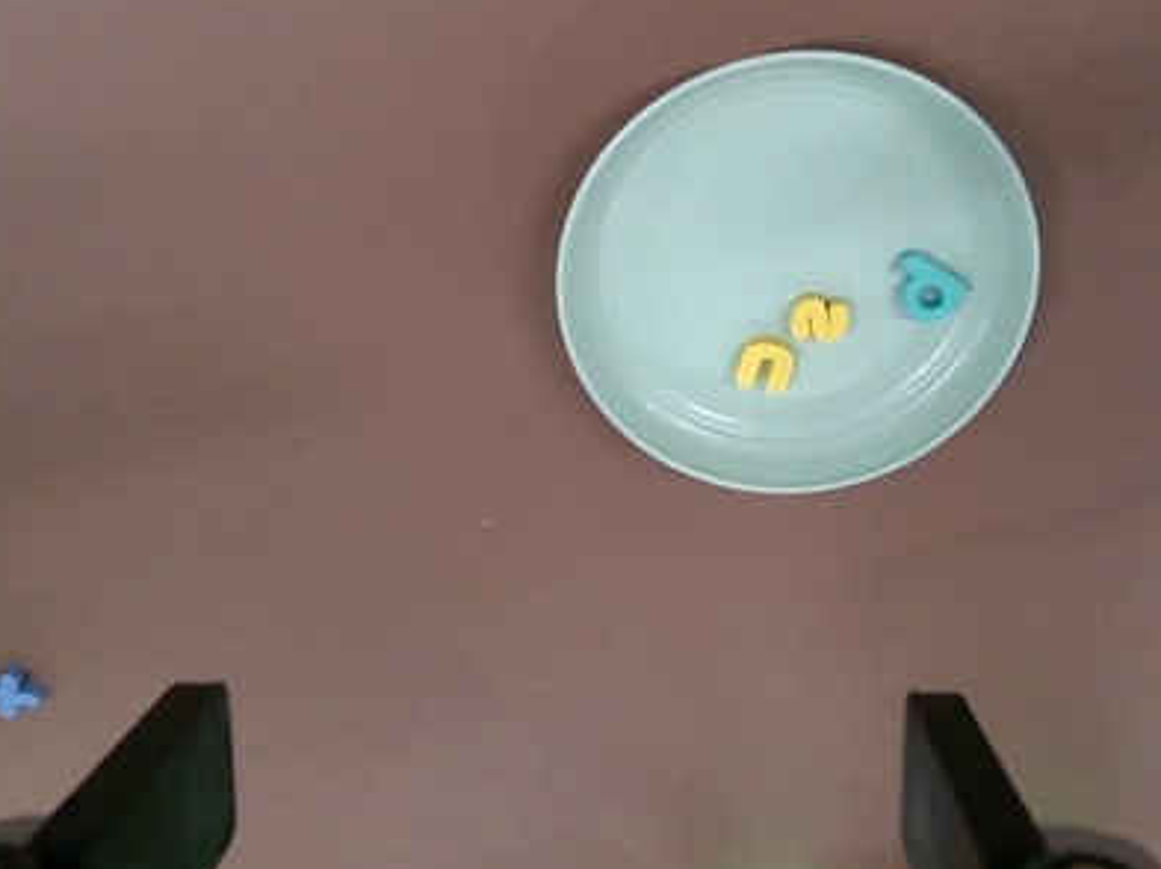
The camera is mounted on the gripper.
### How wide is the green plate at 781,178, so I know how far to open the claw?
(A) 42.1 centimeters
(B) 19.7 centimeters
B

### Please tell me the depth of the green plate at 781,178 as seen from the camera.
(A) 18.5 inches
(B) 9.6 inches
A

